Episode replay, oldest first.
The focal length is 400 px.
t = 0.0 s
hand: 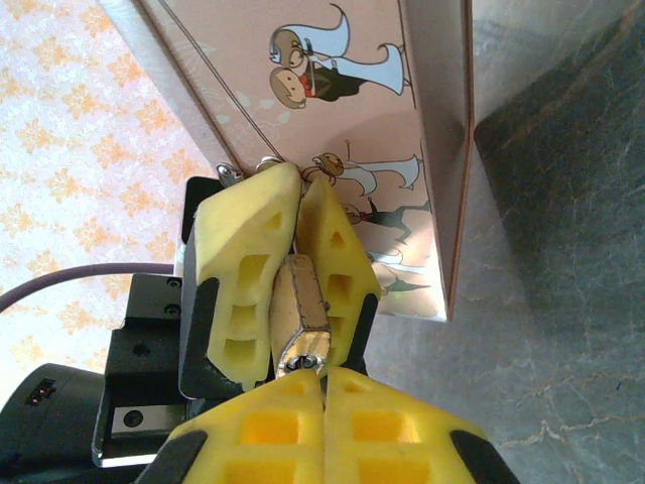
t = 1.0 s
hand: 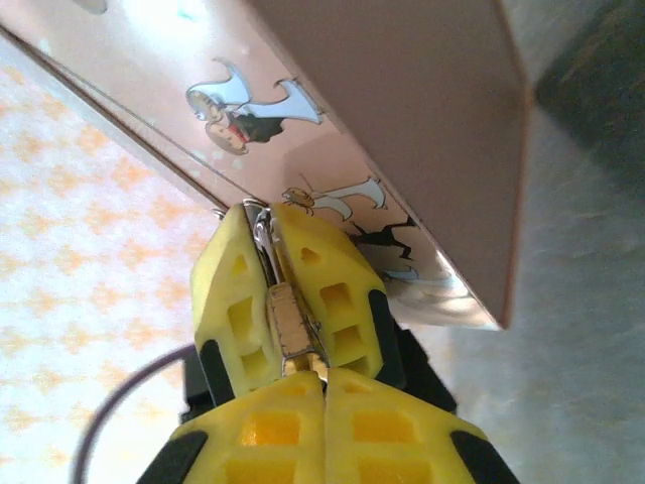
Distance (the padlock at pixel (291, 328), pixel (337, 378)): 1.8 cm.
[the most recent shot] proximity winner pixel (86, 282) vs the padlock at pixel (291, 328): The padlock at pixel (291, 328).
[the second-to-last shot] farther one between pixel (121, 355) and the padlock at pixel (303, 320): Pixel (121, 355).
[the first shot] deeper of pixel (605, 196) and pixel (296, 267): Pixel (605, 196).
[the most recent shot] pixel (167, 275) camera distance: 69.3 cm.
